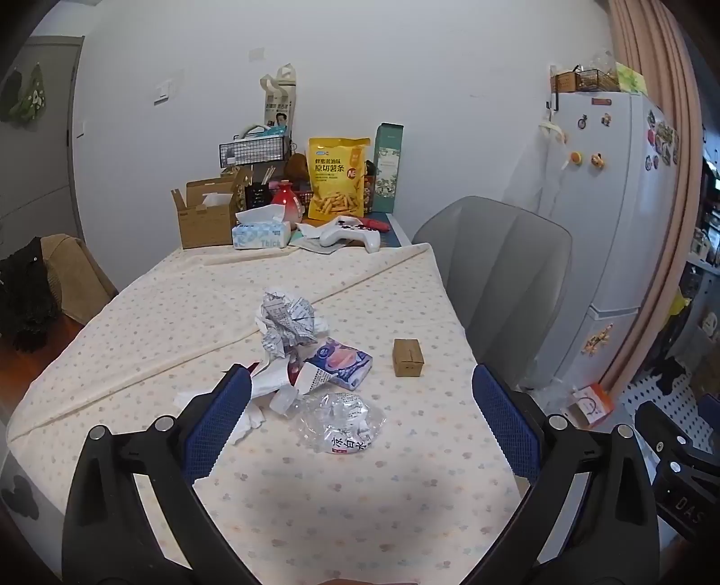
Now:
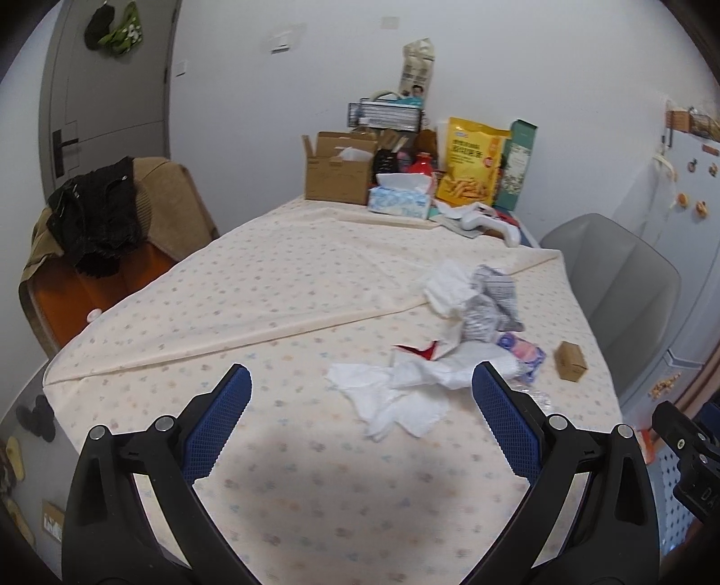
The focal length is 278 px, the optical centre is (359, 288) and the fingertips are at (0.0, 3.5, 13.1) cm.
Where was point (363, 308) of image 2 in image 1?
[205, 344]
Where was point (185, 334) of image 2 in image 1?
[86, 386]
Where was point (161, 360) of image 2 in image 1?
[73, 408]
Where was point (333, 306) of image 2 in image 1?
[184, 347]
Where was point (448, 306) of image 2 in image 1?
[263, 331]
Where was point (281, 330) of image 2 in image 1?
[144, 373]
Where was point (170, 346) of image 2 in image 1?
[77, 397]
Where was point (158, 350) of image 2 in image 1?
[70, 401]
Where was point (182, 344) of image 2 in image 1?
[84, 394]
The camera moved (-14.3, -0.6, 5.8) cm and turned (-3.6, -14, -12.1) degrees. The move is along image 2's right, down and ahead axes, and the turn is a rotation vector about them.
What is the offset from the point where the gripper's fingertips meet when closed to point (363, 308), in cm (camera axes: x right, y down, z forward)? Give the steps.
Match in image 1: (205, 344)
Lens distortion: too large to triangulate
Estimated depth ≈ 33.4 cm
Right of the camera = (x − centre x) × depth ÷ focal length = (363 − 359) × 33.4 ÷ 278 = 0.5 cm
Down from the camera = (y − centre y) × depth ÷ focal length = (308 − 288) × 33.4 ÷ 278 = 2.4 cm
From the fingertips = (right, down, depth) − fingertips = (0.5, 2.4, 33.4) − (0.0, 3.5, 13.1) = (0.5, -1.1, 20.3) cm
Would the fingertips close on that exact spot? no
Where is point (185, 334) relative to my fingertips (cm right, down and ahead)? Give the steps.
Match in image 1: (86, 386)
Lens distortion: too large to triangulate
Estimated depth ≈ 25.3 cm
Right of the camera ≈ -18.8 cm
Down from the camera ≈ 5.0 cm
From the fingertips = (right, down, depth) − fingertips = (-18.8, 5.0, 25.3) − (0.0, 3.5, 13.1) = (-18.8, 1.5, 12.2) cm
Would the fingertips close on that exact spot? no
